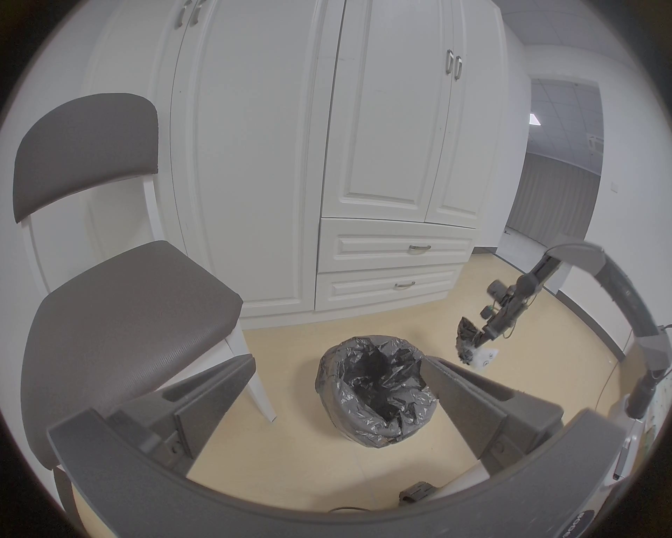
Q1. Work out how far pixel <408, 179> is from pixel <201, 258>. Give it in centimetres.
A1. around 69 centimetres

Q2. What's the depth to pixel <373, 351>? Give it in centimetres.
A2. around 40 centimetres

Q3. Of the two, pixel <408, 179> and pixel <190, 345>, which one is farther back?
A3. pixel <408, 179>

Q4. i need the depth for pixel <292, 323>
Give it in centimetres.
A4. around 71 centimetres

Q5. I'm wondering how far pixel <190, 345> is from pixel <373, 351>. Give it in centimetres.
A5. around 37 centimetres

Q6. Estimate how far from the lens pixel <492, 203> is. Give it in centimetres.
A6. around 146 centimetres

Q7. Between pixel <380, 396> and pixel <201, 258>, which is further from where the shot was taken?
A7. pixel <201, 258>

